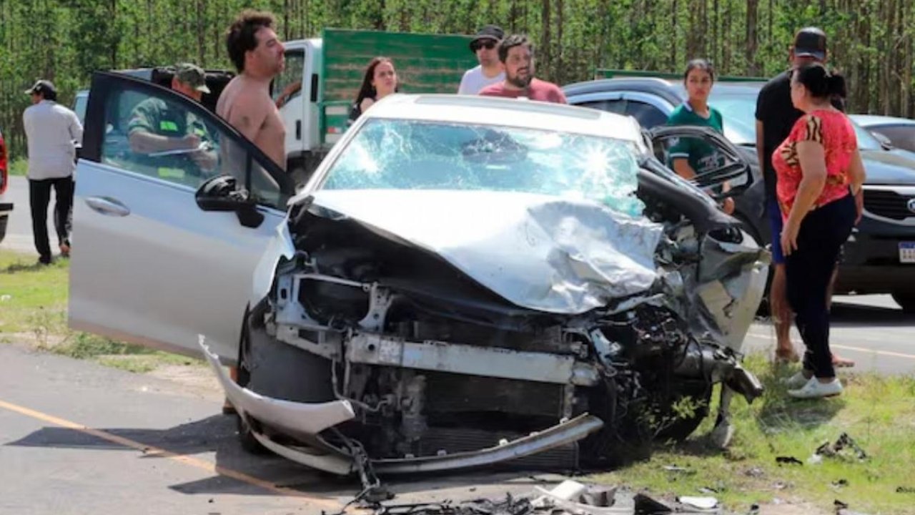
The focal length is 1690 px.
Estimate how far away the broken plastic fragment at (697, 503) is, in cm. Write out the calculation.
Endpoints: (677, 501), (718, 503)
Physical size ≈ 15.7 cm
Size in pixels = √((718 − 677)² + (503 − 501)²) = 41 px
Distance = focal length × physical size / size in pixels = 1690 × 15.7 / 41 = 647.1 cm
